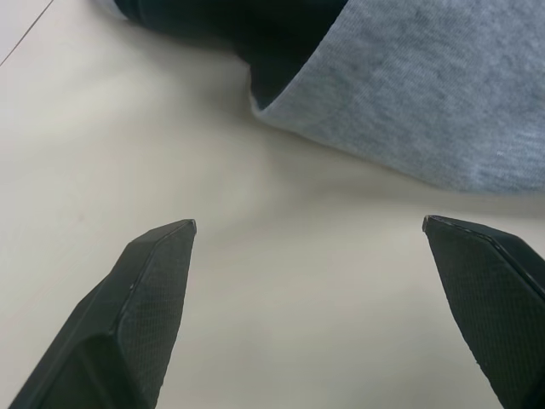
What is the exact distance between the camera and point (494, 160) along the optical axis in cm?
12.2

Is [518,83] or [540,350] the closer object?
[540,350]

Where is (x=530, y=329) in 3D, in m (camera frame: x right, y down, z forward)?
(0.047, 0.023, 0.061)

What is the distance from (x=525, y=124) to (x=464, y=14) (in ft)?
0.157

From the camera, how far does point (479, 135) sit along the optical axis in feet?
0.387

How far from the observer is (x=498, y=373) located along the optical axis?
0.230 feet

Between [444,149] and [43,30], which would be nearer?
[444,149]

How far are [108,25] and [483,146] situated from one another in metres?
0.251

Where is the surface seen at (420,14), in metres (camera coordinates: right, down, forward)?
(0.041, -0.053, 0.092)

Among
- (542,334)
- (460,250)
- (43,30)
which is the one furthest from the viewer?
(43,30)

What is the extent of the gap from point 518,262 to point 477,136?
6.8cm

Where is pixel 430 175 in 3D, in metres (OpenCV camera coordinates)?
(0.062, -0.012, 0.132)

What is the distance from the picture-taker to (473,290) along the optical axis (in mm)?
77

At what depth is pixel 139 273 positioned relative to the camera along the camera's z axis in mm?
66

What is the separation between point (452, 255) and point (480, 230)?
0.034 feet

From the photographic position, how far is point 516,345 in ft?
0.211

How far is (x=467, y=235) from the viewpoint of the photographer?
0.080 m

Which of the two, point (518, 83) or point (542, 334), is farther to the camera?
point (518, 83)

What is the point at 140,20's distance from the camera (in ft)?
0.699

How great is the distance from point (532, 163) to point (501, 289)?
0.247 feet

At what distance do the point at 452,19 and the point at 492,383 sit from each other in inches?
3.71

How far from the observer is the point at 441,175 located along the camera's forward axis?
0.129 m

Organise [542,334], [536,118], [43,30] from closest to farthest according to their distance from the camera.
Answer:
[542,334], [536,118], [43,30]
